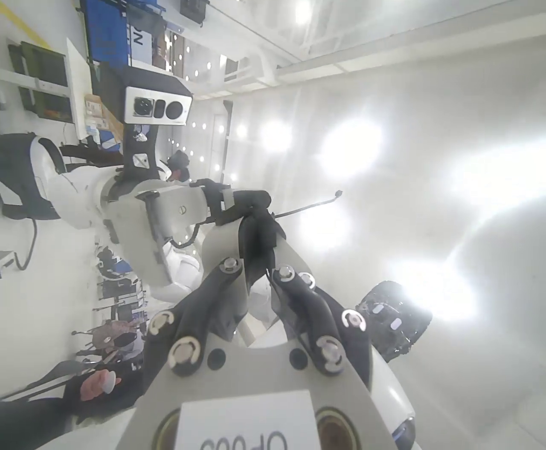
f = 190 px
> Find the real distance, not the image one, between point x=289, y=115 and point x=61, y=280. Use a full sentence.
The distance separating point x=289, y=115 and point x=61, y=280 is roughly 5.49 m.
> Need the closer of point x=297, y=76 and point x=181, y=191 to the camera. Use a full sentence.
Of point x=297, y=76 and point x=181, y=191, the one in front from the camera's view is point x=181, y=191.
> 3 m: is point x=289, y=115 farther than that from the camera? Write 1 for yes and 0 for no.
1
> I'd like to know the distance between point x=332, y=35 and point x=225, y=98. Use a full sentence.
A string stretched from point x=332, y=35 to point x=225, y=98 would measure 3.27 m.
